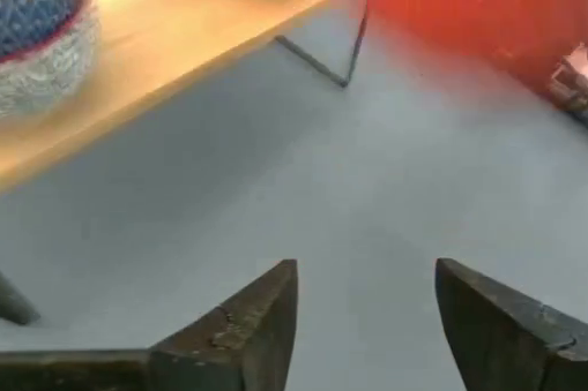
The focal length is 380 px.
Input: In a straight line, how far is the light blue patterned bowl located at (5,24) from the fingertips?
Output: 18.3 cm
